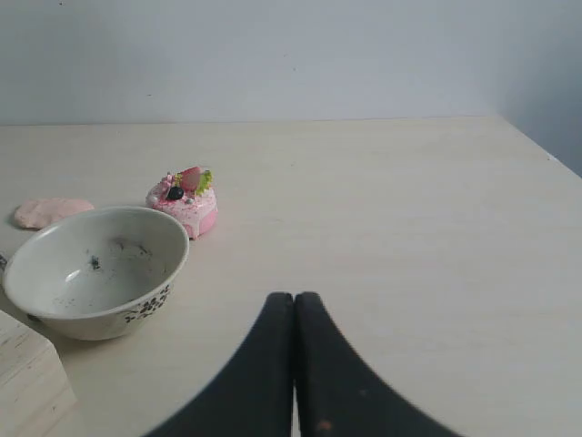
Question: hmm, the bowl at (95, 268)... left of my hand or right?
Answer: left

Question: How far must you still advance to be level with the bowl at (95, 268)? Measure in centimeters. Leave out the unit.
Answer: 23.2

